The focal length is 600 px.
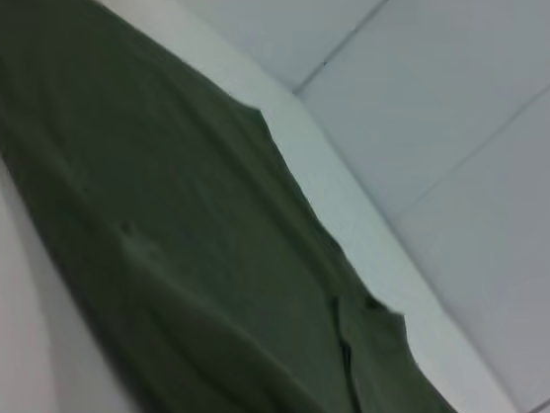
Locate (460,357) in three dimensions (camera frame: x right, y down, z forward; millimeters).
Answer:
(256, 209, 848)

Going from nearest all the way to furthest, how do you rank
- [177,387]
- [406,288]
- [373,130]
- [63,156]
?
1. [177,387]
2. [63,156]
3. [406,288]
4. [373,130]

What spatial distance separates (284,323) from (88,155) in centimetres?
19.7

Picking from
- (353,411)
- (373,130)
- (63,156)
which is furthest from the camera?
(373,130)

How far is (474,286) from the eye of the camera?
99.4 centimetres

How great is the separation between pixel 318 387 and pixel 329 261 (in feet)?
0.703

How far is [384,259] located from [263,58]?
20.65 inches

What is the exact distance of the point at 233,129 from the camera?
72.8 cm

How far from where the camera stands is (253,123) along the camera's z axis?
816mm

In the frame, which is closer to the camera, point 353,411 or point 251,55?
point 353,411

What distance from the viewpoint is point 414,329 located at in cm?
76.7

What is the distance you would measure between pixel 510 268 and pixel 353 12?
0.603 meters

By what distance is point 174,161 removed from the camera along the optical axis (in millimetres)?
530

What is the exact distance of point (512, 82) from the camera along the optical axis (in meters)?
1.059

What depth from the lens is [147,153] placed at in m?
0.499

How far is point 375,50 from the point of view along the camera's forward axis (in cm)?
124.4

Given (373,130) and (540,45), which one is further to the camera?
(373,130)

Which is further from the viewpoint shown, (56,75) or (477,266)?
(477,266)

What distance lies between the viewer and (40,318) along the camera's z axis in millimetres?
288

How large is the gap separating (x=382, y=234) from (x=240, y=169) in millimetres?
447

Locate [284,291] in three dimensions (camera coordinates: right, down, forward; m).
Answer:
(0.008, 0.073, 0.514)

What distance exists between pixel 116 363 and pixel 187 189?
22.4 cm

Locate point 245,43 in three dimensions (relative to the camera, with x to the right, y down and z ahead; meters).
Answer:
(-0.058, -0.317, 1.174)
